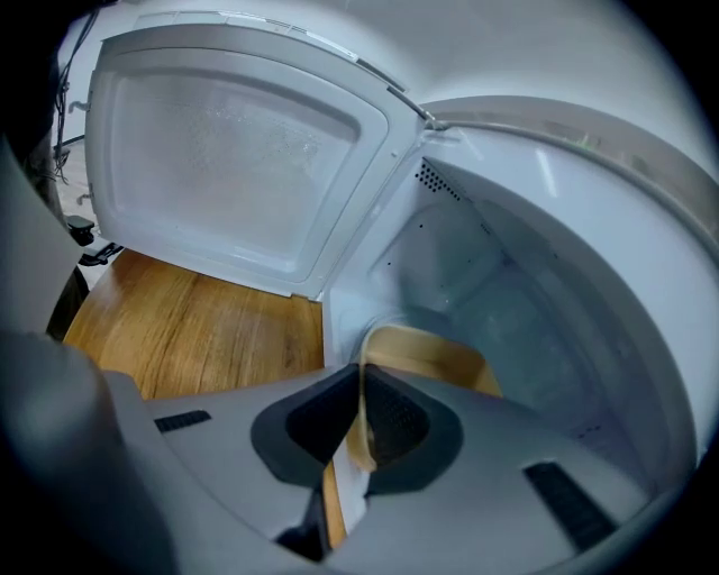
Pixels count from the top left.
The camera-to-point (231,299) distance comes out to 181 mm.
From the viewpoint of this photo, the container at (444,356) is 160 mm away.
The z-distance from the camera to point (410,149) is 118 mm.
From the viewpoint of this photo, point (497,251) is 233 mm away.
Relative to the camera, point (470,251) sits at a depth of 235 mm.
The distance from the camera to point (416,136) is 110 mm.
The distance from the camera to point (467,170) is 79 mm.
